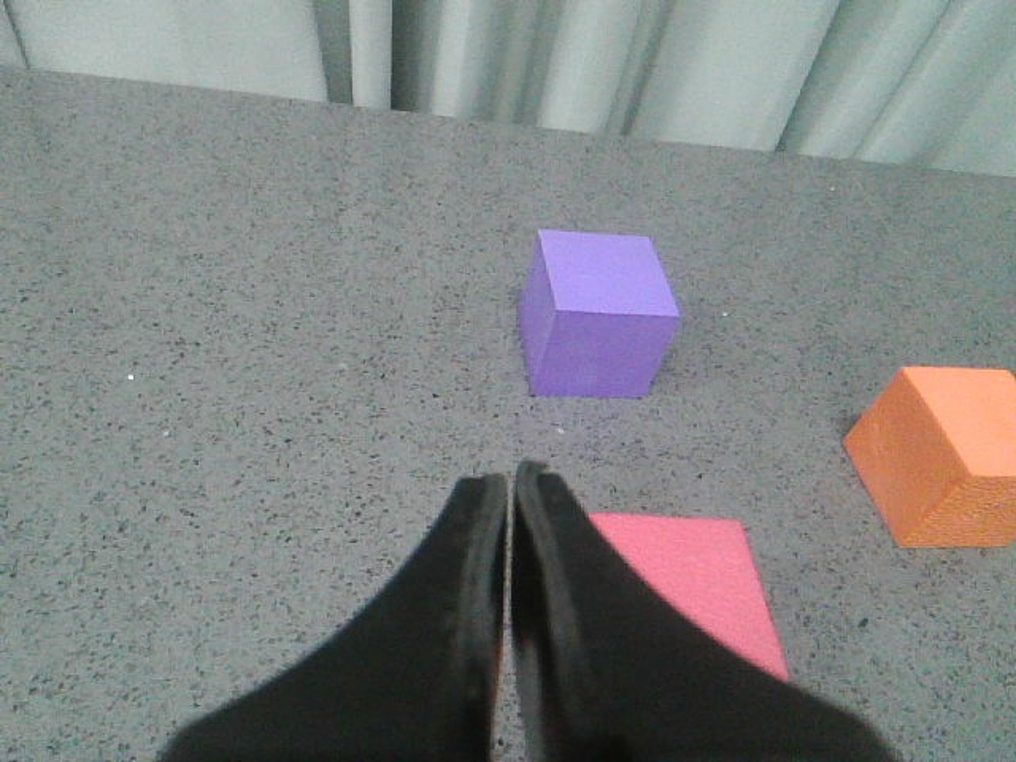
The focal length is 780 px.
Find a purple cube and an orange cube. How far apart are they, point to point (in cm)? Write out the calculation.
Purple cube: pixel (597, 308), depth ≈ 35.8 cm
Orange cube: pixel (932, 448), depth ≈ 34.3 cm
Difference across the image ≈ 15.7 cm
Depth difference = 35.8 - 34.3 = 1.5 cm
Straight-line distance = √(difference across the image² + depth difference²) = √(15.7² + 1.5²) = 15.8 cm
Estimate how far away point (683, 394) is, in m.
0.411
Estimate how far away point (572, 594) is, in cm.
8.1
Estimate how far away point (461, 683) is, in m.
0.065
